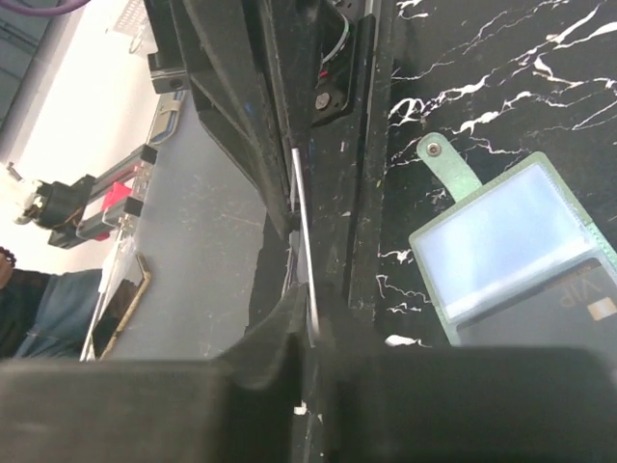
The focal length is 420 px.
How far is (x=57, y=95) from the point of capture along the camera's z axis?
211.3 centimetres

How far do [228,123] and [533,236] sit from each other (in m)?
0.180

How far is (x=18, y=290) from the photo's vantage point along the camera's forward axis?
37.61 inches

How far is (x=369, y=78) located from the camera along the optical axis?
16.35 inches

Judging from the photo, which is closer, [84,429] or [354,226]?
[84,429]

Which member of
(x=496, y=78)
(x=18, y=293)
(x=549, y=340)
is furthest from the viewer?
(x=18, y=293)

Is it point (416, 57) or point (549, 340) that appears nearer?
point (549, 340)

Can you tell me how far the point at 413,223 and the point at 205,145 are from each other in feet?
1.415

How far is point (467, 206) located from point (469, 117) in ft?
0.275

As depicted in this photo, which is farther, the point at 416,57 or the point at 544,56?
the point at 416,57

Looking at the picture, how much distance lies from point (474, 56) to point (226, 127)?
23.9cm

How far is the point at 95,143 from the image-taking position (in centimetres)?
219.0

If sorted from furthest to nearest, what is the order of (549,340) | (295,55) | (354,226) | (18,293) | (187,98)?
(18,293) > (187,98) > (354,226) > (549,340) > (295,55)

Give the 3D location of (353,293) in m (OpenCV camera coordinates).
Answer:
(0.036, 0.050, 0.337)

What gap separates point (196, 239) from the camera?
56.3cm

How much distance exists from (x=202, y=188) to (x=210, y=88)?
1.467ft

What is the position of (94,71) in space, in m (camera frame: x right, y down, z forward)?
(-1.144, -0.855, 2.253)

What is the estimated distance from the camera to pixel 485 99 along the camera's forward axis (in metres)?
0.307

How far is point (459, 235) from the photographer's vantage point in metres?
0.267

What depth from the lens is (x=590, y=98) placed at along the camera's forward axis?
0.251 meters

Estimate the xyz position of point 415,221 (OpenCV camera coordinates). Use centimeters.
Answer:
(8.1, -0.8, 31.6)

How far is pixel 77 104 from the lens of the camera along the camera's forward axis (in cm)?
216.8

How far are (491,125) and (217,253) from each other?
1.110 ft
